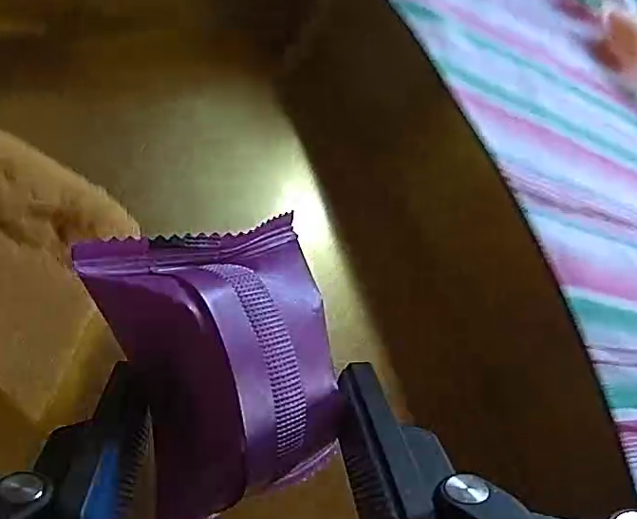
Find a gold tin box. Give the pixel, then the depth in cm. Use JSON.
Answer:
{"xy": [443, 164], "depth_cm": 21.5}

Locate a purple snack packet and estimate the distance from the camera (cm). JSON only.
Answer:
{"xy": [227, 317], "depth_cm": 9.9}

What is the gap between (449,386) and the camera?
0.215 meters

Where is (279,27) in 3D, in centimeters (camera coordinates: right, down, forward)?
(-1.7, -10.9, 25.8)

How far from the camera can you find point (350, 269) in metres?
0.221

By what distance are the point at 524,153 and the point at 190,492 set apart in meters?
0.266

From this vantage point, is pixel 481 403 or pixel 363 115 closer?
pixel 481 403

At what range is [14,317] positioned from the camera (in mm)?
121

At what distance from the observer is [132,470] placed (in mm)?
97

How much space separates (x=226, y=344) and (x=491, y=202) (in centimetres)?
13.2

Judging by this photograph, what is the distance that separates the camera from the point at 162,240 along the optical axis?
10.6 centimetres

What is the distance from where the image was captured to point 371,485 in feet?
0.295

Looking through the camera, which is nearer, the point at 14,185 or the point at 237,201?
the point at 14,185

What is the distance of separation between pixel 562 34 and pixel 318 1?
0.875ft

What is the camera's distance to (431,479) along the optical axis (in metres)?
0.086

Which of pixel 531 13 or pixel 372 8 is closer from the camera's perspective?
pixel 372 8

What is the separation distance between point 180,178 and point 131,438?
130 mm

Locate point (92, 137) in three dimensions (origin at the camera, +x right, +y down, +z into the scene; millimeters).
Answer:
(-83, -45, 201)

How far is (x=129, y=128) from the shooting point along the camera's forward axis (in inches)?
8.25
